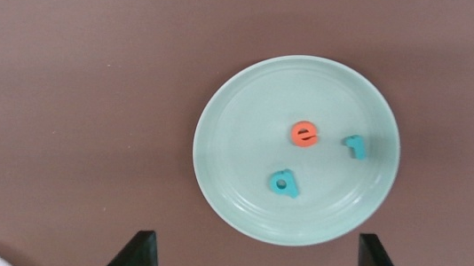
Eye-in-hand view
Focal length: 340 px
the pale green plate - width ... 19.8 centimetres
